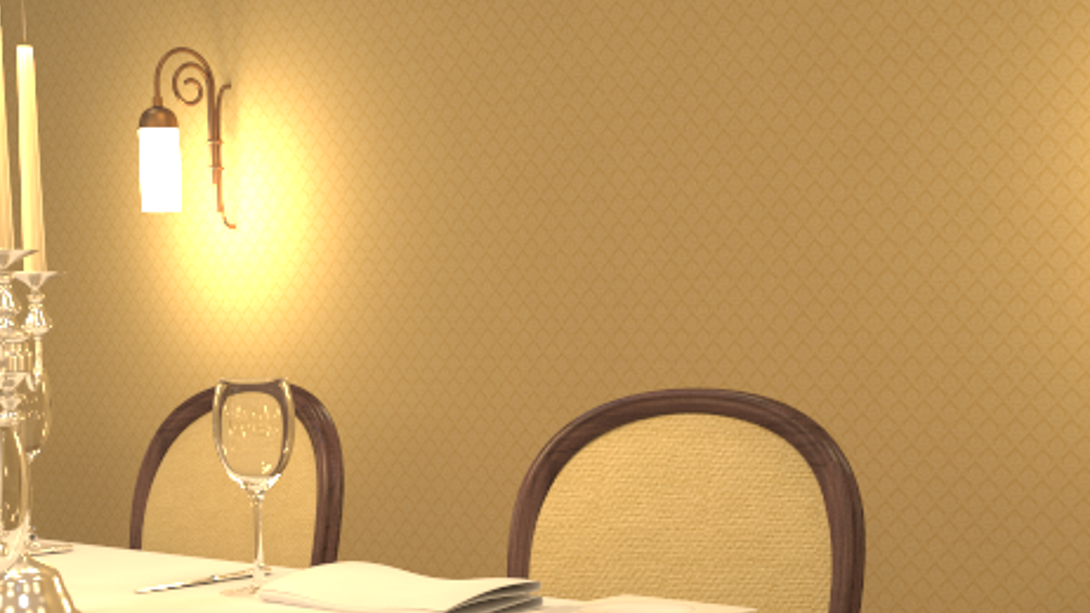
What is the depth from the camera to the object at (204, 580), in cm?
232.0
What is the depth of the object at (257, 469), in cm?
223.0
